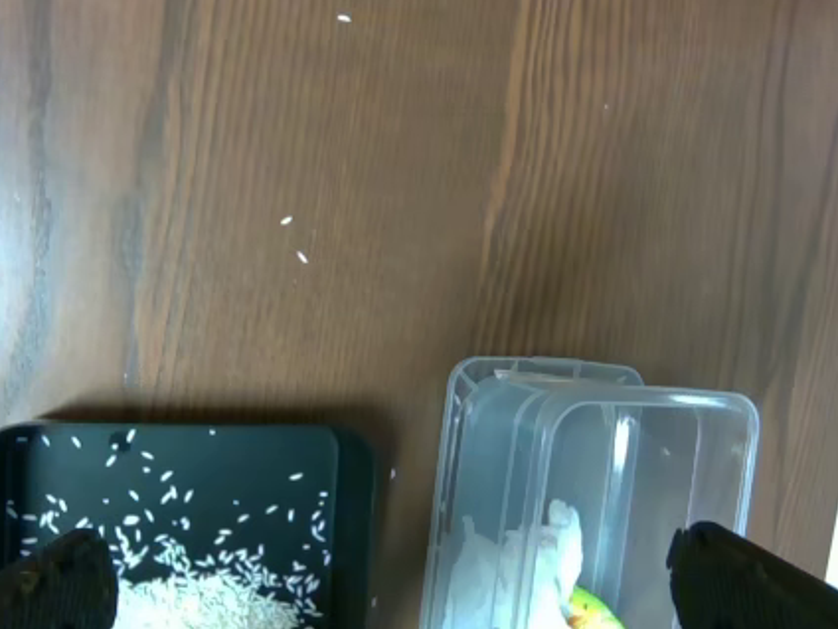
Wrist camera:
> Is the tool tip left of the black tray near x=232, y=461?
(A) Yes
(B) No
(B)
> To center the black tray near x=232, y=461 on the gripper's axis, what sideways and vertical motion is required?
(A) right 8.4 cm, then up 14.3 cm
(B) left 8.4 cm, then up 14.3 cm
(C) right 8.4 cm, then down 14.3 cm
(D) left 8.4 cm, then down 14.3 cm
(D)
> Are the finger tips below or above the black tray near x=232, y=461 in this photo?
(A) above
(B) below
(B)
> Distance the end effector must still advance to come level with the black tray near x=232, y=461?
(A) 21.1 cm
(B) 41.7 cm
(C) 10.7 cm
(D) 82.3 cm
(A)
